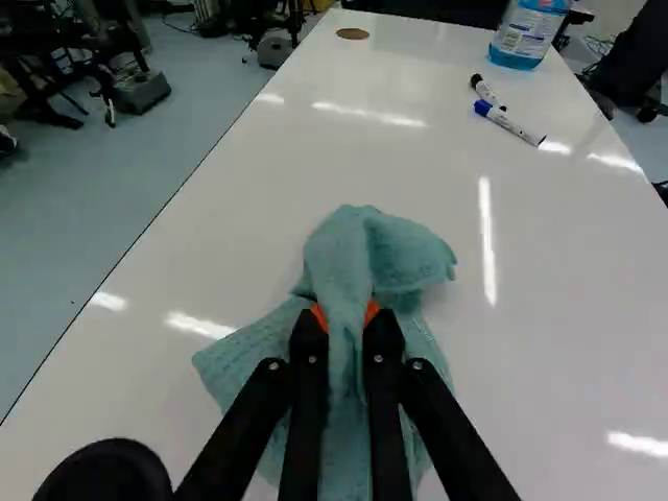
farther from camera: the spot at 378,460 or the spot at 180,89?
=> the spot at 180,89
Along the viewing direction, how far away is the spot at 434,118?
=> 38.8 cm
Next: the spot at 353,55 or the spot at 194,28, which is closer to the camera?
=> the spot at 353,55
